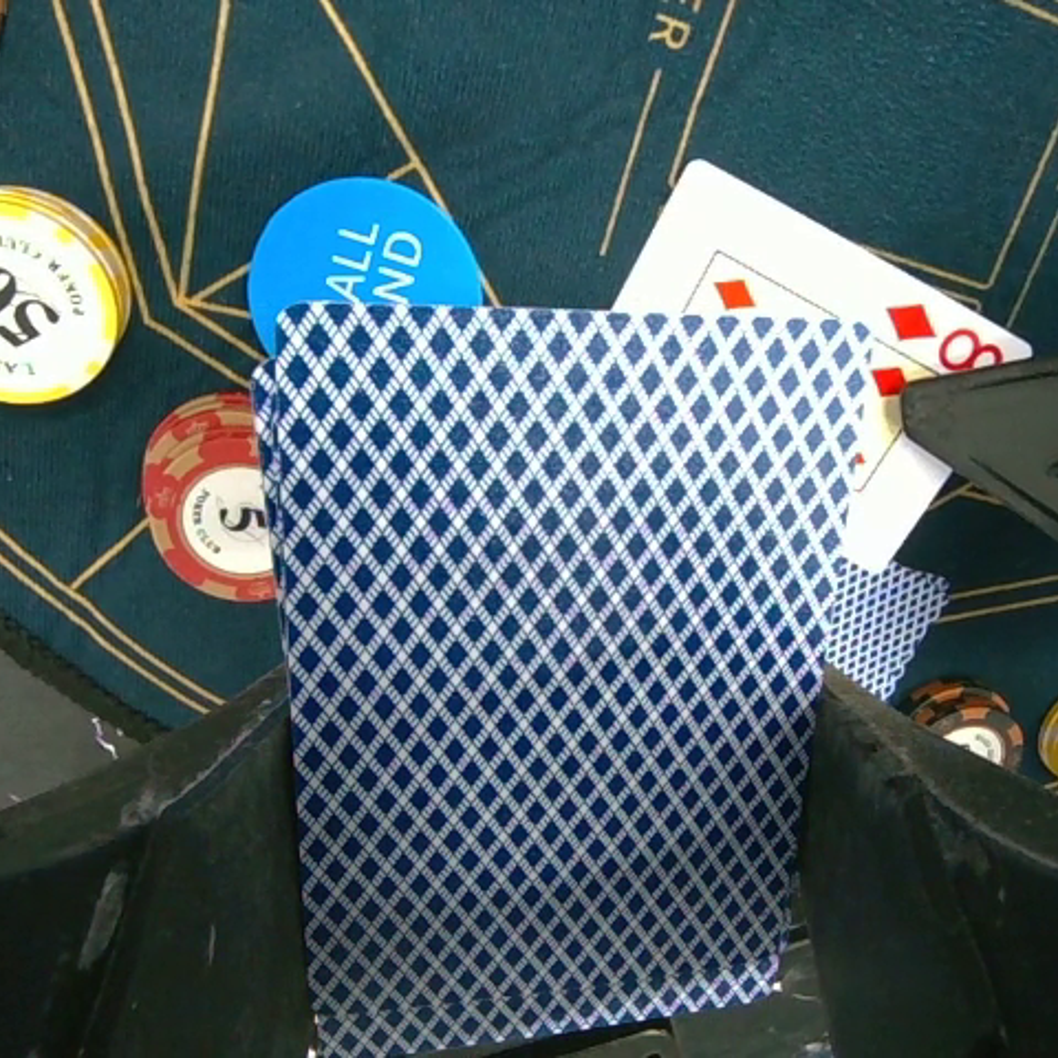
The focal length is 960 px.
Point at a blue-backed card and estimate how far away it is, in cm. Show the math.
Location: (547, 532)
Edge pixels: (290, 685), (832, 635)
Apparent size = √((832 − 290)² + (685 − 635)²) = 544 px
Real size ≈ 6.4 cm
Distance from the camera = focal length × real size / apparent size = 960 × 6.4 / 544 = 11.3 cm
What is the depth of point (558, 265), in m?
0.216
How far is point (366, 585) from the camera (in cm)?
10.4
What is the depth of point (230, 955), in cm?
9.1
